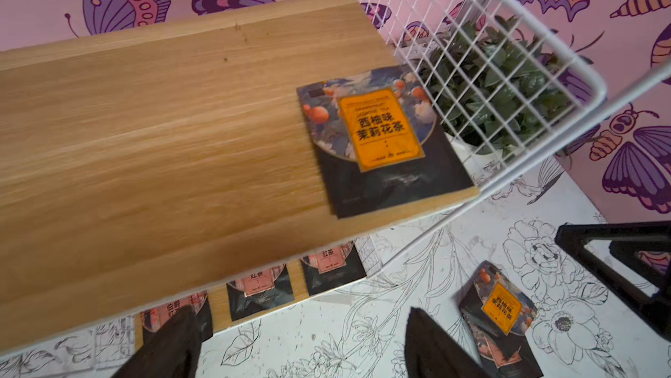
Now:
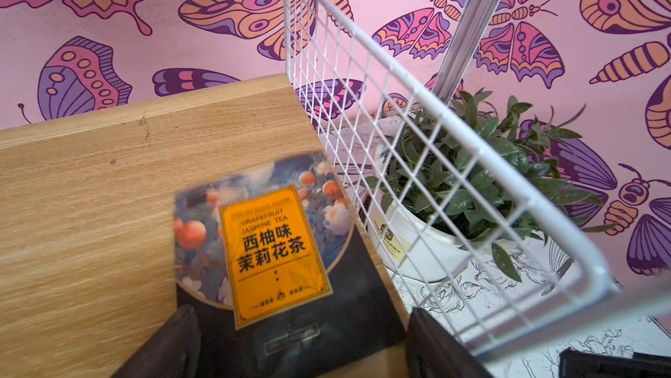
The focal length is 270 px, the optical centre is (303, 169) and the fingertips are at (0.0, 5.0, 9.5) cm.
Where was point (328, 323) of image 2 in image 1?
[423, 173]
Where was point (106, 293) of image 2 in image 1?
[256, 145]
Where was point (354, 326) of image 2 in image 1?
[440, 177]
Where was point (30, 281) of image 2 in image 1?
[200, 137]
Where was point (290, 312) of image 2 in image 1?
[397, 165]
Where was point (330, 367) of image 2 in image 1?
[426, 196]
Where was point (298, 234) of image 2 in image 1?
[398, 120]
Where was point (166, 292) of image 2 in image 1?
[297, 146]
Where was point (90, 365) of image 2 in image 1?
[262, 183]
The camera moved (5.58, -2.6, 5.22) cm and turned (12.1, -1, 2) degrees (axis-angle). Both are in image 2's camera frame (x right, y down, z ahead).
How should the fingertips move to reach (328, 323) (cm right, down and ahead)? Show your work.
Same point in image 1: (423, 173)
Lens distortion: small, but non-square pixels can throw off triangulation
Depth by eye ≈ 9.9 cm
Right of the camera ≈ 0.9 cm
Down from the camera ≈ 5.3 cm
Offset = (right, down, depth) - fingertips = (0.9, 5.3, 9.9) - (0.0, 5.0, 9.5) = (0.9, 0.3, 0.4) cm
Would the fingertips close on that exact spot? yes
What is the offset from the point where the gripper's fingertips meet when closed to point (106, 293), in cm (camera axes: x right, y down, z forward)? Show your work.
Same point in image 1: (256, 145)
Lens distortion: small
With the camera's turn undone = (256, 145) rotated by (-12.1, 1, -2) degrees = (261, 204)
Disparity in x = 261 - 106 = 155 px
Pixels from centre = 261 - 303 = -42 px
Depth = (focal length × move right - pixels from centre × move ahead) / disparity = (270 × 5.58 - (-42) × 5.22) / 155 = (1506.6 - (-219.24)) / 155 = 1725.84 / 155 = 11.1 cm
Right of the camera ≈ -8.1 cm
Down from the camera ≈ 4.8 cm
Offset = (right, down, depth) - fingertips = (-8.1, 4.8, 11.1) - (0.0, 5.0, 9.5) = (-8.1, -0.2, 1.6) cm
Would the fingertips close on that exact spot? no
